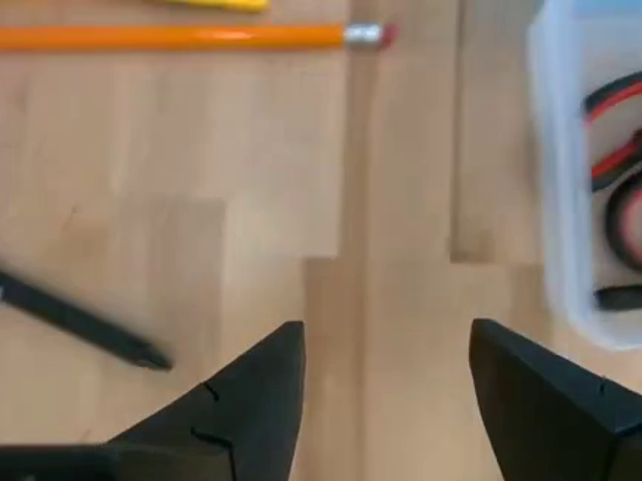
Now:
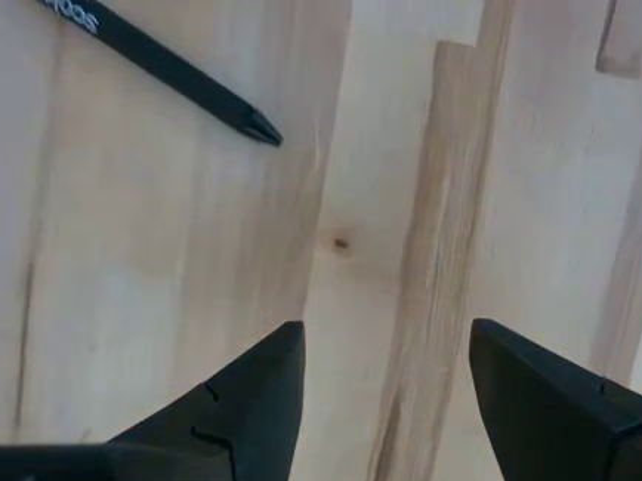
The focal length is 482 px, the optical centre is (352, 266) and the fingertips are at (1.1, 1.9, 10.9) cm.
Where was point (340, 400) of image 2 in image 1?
out of view
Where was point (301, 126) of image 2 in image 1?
[188, 351]
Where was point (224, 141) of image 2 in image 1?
[121, 373]
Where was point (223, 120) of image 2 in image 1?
[118, 356]
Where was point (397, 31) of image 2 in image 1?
[265, 257]
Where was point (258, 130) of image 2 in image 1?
[150, 361]
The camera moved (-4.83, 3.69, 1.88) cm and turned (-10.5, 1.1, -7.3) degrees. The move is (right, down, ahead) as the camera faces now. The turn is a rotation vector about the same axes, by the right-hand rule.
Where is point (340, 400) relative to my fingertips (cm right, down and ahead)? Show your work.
Match in image 1: out of view, so can't triangulate
Estimated depth ≈ 18.1 cm
Right of the camera = (x - centre x) * depth / focal length = (340 - 352) * 18.1 / 482 = -0.5 cm
Down from the camera = (y - centre y) * depth / focal length = (400 - 266) * 18.1 / 482 = 5.0 cm
From the fingertips = (right, down, depth) - fingertips = (-0.5, 5.0, 18.1) - (1.1, 1.9, 10.9) = (-1.6, 3.1, 7.2) cm
Between the fingers? no
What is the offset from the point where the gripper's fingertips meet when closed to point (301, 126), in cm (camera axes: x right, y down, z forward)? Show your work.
Match in image 1: (188, 351)
Lens distortion: small
Corrected for the turn = (188, 351) rotated by (10.5, -1.1, 7.3) degrees = (176, 240)
Shift in x = 176 - 301 = -125 px
Pixels from centre = 176 - 352 = -176 px
Depth = (focal length * move right - pixels from centre * move ahead) / shift = (482 * (-4.83) - (-176) * 1.88) / (-125) = (-2328.06 - (-330.88)) / (-125) = -1997.18 / (-125) = 16.0 cm
Right of the camera = (x - centre x) * depth / focal length = (301 - 352) * 16.0 / 482 = -1.7 cm
Down from the camera = (y - centre y) * depth / focal length = (126 - 266) * 16.0 / 482 = -4.6 cm
From the fingertips = (right, down, depth) - fingertips = (-1.7, -4.6, 16.0) - (1.1, 1.9, 10.9) = (-2.8, -6.5, 5.1) cm
Between the fingers? no
